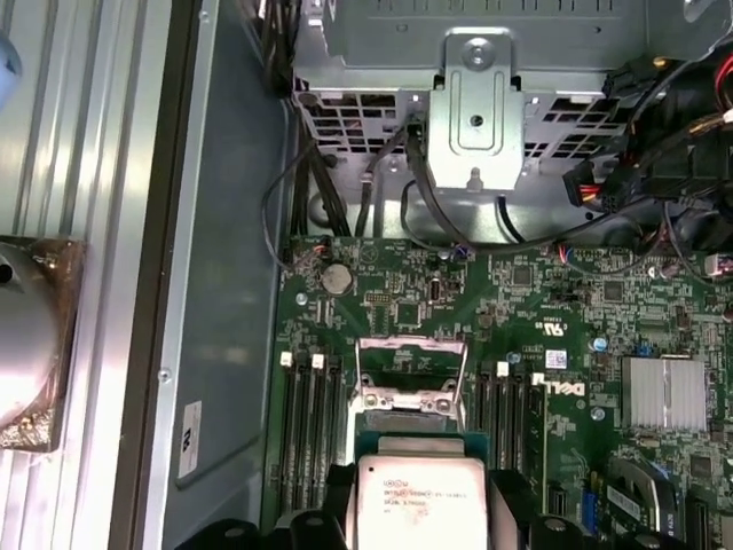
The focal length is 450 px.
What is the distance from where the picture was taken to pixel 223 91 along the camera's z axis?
0.680ft

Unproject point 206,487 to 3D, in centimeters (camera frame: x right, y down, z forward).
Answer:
(-7.6, 9.8, 21.3)

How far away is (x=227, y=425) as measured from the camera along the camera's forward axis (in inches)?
9.26

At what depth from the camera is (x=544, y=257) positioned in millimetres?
299

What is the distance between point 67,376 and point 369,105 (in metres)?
0.299

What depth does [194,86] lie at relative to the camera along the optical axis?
170mm

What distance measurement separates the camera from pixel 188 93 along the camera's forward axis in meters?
0.170

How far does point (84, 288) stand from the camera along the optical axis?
34.9 centimetres

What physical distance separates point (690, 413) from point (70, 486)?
424mm

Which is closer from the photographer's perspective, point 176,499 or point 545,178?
point 176,499

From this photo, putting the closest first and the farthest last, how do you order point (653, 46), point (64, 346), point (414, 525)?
point (414, 525) < point (653, 46) < point (64, 346)

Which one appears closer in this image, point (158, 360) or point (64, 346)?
point (158, 360)

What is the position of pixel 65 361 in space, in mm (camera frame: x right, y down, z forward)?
(-228, 61, 339)

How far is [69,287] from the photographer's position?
1.121ft

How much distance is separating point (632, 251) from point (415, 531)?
0.799 feet

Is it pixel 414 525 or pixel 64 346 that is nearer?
pixel 414 525

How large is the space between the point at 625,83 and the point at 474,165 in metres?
0.081

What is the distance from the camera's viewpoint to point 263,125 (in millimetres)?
271

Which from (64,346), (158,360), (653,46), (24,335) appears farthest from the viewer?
(64,346)

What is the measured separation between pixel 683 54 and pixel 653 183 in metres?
0.061

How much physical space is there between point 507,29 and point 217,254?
188 millimetres

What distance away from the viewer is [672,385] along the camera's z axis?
0.272 meters

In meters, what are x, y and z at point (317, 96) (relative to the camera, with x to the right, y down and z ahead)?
(-0.027, -0.101, 0.248)
